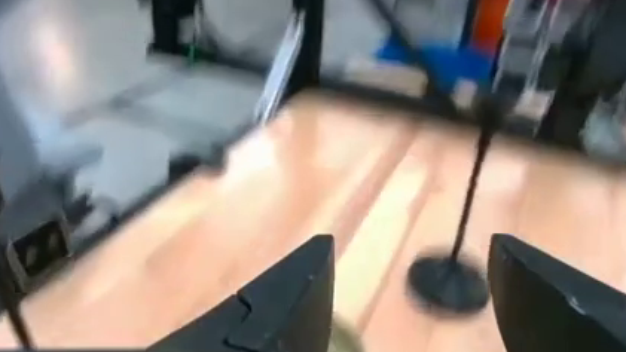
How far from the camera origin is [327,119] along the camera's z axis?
650 mm

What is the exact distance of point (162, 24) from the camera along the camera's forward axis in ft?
2.57

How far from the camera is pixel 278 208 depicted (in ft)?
1.57

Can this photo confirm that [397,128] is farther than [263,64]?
No

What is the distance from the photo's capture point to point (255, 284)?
81 mm

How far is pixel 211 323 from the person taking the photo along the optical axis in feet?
0.22

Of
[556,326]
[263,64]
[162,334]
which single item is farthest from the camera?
[263,64]

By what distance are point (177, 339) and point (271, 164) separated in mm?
487

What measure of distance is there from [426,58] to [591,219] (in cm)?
28.7

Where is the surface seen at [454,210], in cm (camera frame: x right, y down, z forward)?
(14.4, 3.5, 48.0)

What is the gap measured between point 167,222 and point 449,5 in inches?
97.35

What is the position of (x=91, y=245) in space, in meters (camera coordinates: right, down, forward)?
(-0.185, 0.059, 0.430)

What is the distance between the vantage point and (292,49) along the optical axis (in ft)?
2.12

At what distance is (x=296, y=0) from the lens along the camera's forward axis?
633mm

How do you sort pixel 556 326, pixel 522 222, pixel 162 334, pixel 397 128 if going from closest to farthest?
pixel 556 326, pixel 162 334, pixel 522 222, pixel 397 128

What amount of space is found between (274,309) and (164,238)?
1.287 ft

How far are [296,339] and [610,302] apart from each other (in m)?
0.05

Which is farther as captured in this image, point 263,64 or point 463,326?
point 263,64

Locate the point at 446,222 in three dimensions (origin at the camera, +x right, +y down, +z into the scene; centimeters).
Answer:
(13.2, 4.5, 46.3)

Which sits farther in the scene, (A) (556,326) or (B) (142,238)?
(B) (142,238)

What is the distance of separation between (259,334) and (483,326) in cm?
33.8

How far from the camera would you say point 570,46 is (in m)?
0.54

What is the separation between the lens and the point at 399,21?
2.026 feet
